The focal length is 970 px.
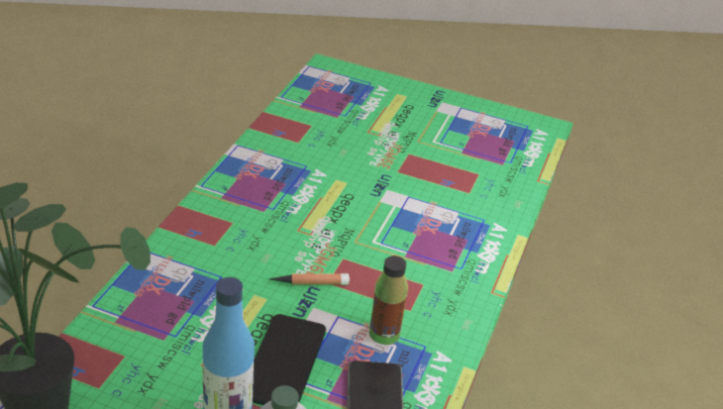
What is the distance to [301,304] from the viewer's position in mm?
1393

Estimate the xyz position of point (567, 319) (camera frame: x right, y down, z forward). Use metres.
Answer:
(0.531, 0.297, 2.518)

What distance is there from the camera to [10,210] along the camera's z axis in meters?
1.090

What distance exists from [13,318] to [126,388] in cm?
122.0

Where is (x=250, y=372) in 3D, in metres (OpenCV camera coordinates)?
(-0.131, 0.198, 1.140)

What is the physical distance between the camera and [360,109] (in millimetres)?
1825

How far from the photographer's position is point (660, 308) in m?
2.586

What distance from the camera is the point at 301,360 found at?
4.251ft

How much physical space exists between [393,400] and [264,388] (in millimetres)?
167

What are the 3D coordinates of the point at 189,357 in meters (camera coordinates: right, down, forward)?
(-0.230, 0.204, 1.293)

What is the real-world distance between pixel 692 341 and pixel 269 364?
155.9 cm

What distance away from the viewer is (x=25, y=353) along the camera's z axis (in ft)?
3.692

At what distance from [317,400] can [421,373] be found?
15.0 cm

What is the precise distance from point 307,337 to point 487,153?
0.583 meters

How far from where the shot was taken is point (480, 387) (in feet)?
7.552

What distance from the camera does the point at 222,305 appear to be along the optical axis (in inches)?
42.27

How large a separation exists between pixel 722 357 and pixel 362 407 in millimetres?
1523

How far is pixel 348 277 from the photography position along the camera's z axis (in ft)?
4.679
